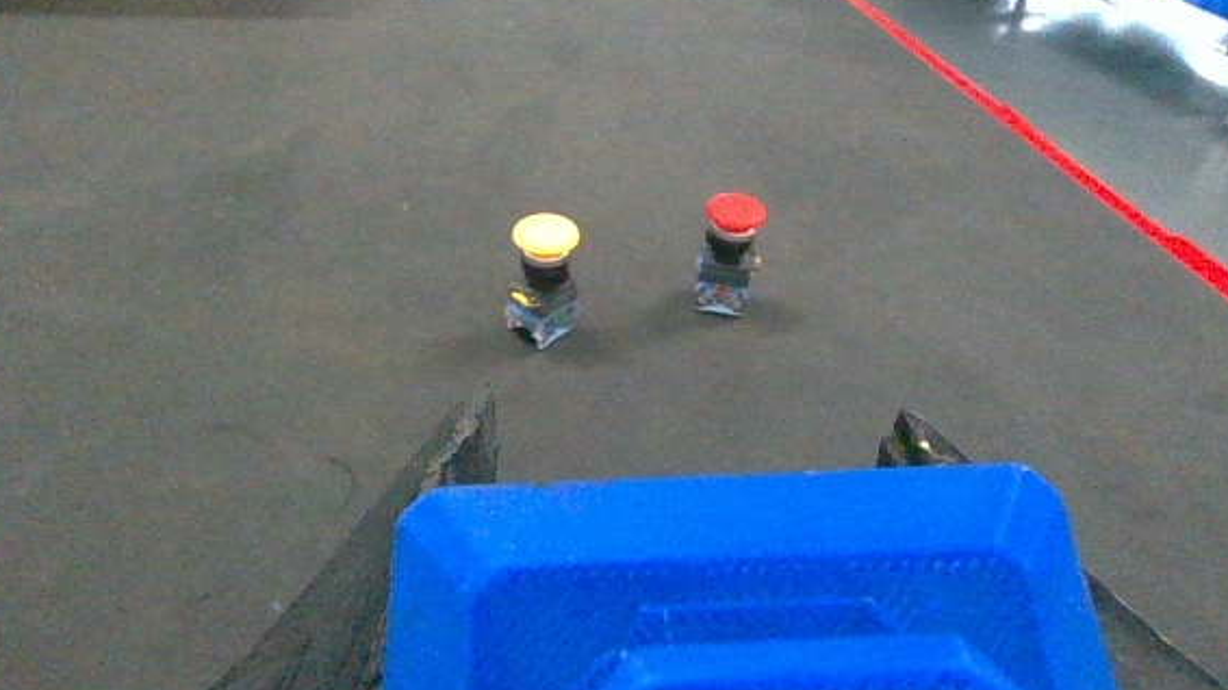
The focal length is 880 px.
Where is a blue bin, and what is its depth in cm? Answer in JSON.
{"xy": [866, 608], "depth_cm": 6.1}
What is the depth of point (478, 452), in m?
0.098
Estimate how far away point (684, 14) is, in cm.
114.6
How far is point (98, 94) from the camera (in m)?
0.816
